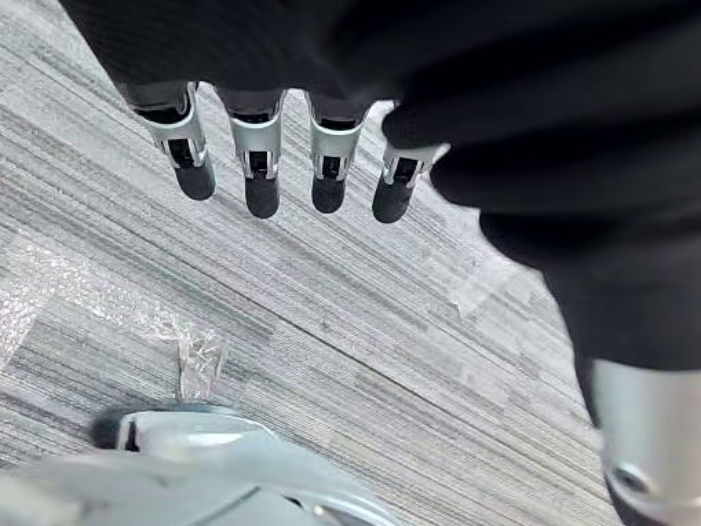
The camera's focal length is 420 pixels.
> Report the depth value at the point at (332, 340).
65.6 centimeters or so.
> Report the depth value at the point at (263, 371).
60.4 centimeters or so.
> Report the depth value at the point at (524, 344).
82.5 centimeters or so.
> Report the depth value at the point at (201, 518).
13.7 centimeters or so.
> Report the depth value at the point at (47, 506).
13.3 centimeters or so.
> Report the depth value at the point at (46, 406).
49.7 centimeters or so.
